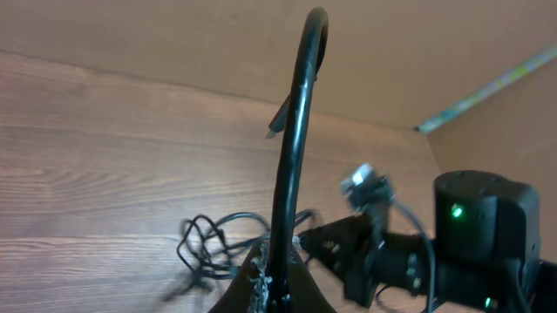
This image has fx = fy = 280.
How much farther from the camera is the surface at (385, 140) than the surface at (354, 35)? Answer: 327 mm
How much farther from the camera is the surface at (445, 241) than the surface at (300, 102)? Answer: 168 mm
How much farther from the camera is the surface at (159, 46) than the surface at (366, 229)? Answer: 320 mm
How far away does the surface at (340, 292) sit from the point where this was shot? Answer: 652 mm
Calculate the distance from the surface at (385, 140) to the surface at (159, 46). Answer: 751 mm
